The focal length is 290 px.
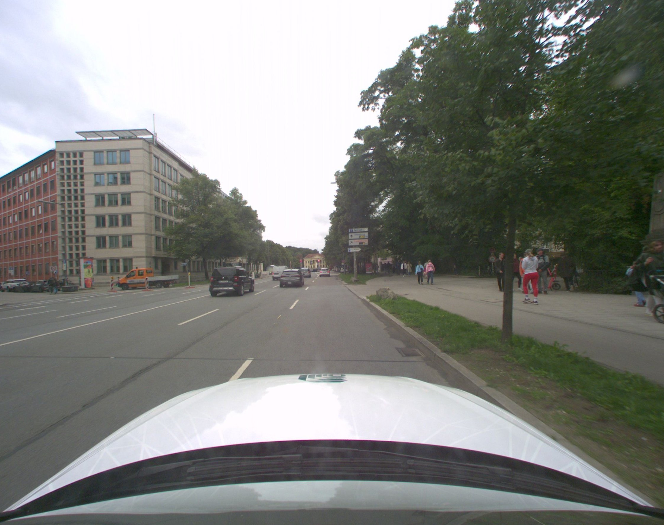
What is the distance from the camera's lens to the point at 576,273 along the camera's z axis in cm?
1282

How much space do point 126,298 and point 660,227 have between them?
2655cm

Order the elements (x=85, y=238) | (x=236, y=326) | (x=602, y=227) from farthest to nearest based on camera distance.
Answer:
(x=85, y=238) → (x=602, y=227) → (x=236, y=326)

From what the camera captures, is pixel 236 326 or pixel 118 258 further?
pixel 118 258

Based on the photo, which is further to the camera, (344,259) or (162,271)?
(162,271)

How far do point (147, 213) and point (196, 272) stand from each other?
58.2ft

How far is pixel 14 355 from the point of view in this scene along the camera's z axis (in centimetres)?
487

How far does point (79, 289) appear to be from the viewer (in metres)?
33.0

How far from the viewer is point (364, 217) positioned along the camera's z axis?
36608 millimetres

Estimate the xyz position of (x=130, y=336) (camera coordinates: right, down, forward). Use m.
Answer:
(-4.61, 1.67, 6.35)

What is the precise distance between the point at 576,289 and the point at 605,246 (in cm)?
329

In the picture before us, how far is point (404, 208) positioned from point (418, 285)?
35.8 feet

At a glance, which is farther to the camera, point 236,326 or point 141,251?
point 141,251

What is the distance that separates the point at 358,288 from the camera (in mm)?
20732

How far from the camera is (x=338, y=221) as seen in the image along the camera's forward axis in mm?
41869

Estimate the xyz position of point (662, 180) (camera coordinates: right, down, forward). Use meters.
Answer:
(10.87, -2.67, 10.05)

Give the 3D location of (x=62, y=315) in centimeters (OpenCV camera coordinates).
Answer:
(-1066, 206, 1086)

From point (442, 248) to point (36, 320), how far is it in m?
28.8

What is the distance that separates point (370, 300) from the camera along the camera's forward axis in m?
11.6

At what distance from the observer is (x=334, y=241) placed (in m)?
44.0

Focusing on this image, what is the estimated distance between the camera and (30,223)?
44.9 meters

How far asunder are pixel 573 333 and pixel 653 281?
277cm

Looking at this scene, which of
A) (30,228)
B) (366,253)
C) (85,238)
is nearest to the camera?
(366,253)
